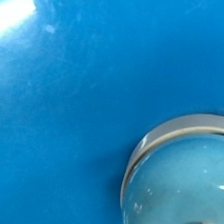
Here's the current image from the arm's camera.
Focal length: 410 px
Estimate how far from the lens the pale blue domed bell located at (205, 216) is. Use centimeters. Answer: 13.1 cm
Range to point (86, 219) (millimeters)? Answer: 183 mm
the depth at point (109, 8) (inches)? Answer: 5.9 in
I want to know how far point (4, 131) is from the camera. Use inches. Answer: 6.9 in
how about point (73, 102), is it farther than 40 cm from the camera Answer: no
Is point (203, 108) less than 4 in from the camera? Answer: no
